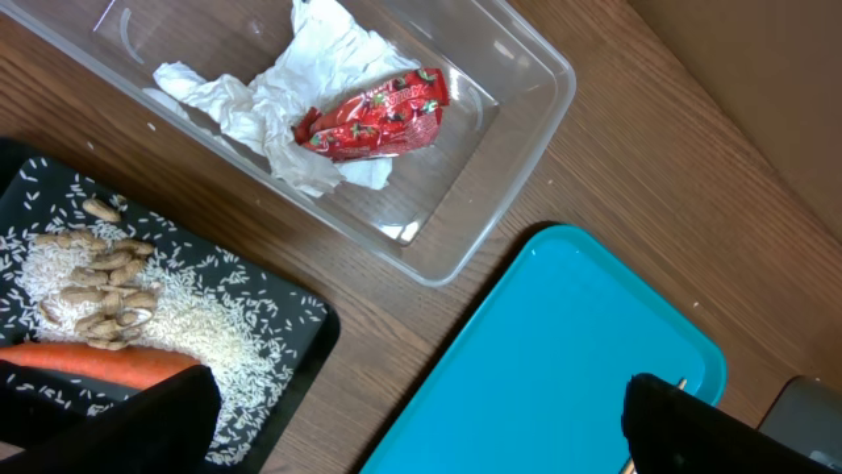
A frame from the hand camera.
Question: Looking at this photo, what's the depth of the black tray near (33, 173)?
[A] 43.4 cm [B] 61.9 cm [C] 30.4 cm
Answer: C

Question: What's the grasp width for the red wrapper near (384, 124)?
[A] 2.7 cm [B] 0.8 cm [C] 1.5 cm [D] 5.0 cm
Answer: D

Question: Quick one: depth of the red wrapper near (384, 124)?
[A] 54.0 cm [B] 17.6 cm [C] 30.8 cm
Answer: C

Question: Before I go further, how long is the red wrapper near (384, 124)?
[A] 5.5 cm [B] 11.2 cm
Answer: B

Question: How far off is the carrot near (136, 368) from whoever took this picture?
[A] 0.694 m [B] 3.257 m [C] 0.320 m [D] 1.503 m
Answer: C

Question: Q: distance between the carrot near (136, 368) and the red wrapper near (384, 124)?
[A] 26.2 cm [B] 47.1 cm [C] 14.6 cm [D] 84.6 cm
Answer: A

